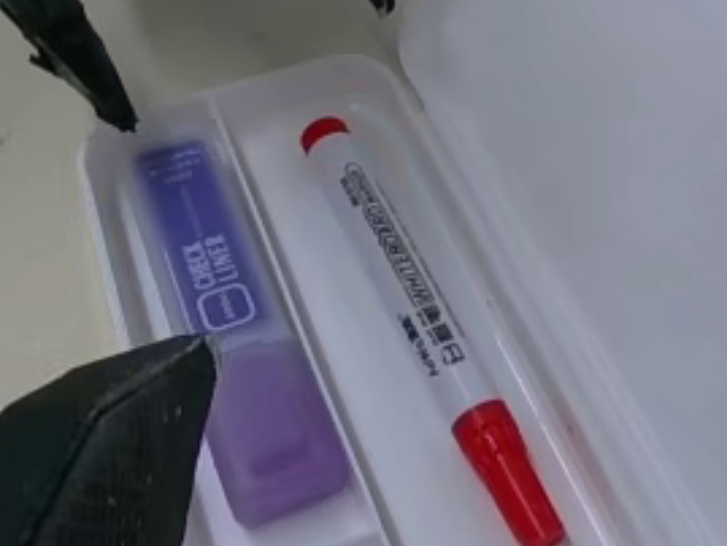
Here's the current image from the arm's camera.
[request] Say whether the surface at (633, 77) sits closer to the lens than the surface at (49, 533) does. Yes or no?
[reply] no
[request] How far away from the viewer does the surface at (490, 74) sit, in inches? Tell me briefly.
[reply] 10.7 in from the camera.
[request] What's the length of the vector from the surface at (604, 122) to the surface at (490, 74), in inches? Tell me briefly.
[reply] approx 1.7 in
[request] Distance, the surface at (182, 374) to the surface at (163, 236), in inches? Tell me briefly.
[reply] My estimate is 6.8 in.
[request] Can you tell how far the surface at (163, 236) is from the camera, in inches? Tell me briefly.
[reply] I'd say 10.5 in.
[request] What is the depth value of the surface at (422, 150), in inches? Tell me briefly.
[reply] About 11.3 in from the camera.
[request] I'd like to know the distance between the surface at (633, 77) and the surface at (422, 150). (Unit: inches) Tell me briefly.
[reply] Around 2.8 in, point to point.
